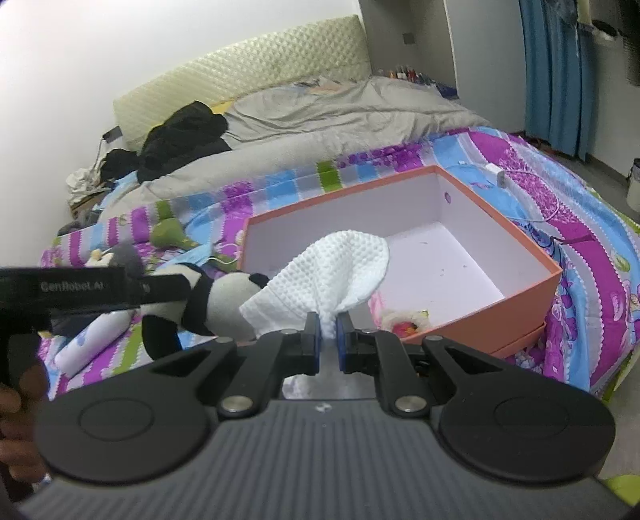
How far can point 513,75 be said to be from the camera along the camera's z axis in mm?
1588

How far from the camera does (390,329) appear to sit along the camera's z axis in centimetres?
35.3

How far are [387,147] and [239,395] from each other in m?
0.813

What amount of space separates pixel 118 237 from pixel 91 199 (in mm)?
1219

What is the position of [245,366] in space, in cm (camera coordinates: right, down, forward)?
(-2.3, 3.4, 7.9)

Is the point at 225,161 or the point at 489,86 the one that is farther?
the point at 489,86

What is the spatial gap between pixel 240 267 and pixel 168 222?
1.594 ft

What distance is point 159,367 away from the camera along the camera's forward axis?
7.2 cm

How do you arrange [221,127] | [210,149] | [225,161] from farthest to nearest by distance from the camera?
1. [221,127]
2. [210,149]
3. [225,161]

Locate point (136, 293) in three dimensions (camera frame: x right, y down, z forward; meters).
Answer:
(-0.108, 0.025, 0.145)

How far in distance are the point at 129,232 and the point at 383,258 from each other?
86.4 centimetres

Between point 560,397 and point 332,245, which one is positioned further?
point 332,245

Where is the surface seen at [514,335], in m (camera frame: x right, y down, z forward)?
(0.207, 0.095, 0.268)

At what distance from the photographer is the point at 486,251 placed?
1.275 ft

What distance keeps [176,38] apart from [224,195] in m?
1.701

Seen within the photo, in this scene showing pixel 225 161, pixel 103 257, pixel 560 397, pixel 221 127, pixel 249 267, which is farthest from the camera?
pixel 221 127

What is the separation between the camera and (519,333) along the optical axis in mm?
270

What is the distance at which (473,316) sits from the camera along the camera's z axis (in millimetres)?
230

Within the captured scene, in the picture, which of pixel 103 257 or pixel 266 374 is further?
pixel 103 257

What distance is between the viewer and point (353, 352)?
0.339 feet

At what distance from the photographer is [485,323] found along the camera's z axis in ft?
0.790

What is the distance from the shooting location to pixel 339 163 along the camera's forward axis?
30.24 inches

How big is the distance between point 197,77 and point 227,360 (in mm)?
2143
